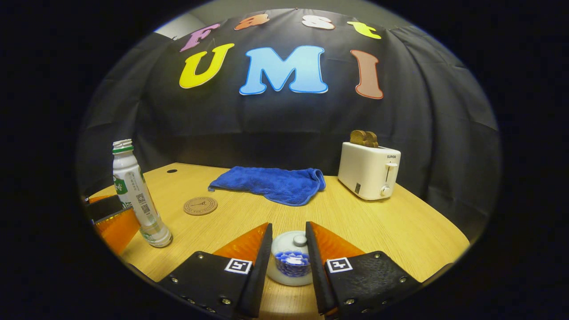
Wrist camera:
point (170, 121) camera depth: 57cm.
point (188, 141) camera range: 64cm.
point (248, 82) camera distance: 51cm.
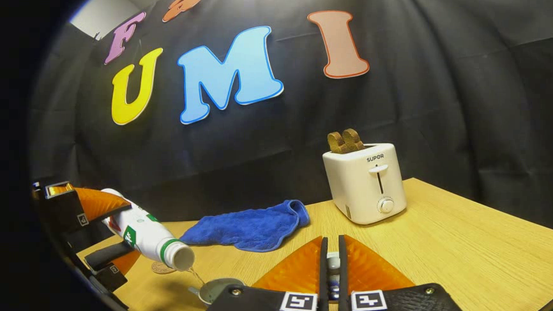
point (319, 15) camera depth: 58cm.
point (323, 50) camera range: 60cm.
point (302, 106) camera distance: 62cm.
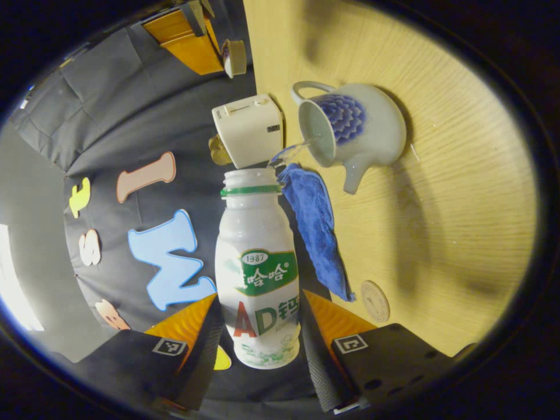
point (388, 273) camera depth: 23cm.
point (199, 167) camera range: 55cm.
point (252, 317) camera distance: 9cm.
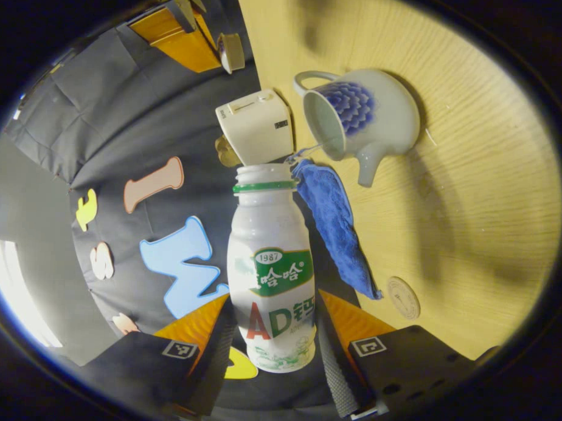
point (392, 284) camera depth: 29cm.
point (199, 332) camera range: 7cm.
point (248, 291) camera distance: 10cm.
